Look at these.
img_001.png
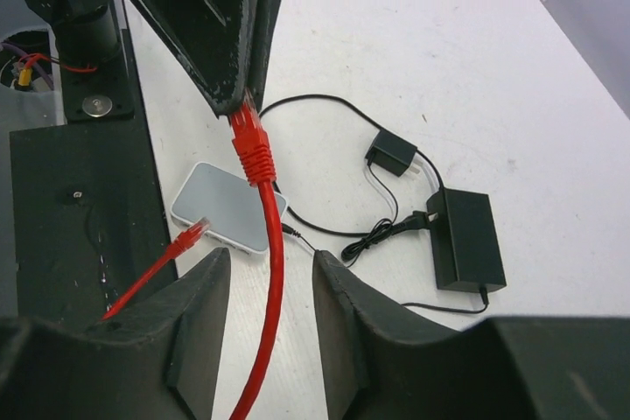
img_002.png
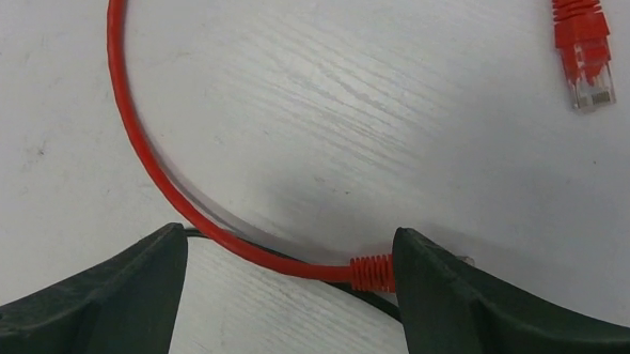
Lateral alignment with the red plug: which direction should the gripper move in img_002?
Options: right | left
right
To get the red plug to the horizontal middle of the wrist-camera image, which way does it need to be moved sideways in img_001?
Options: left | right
right
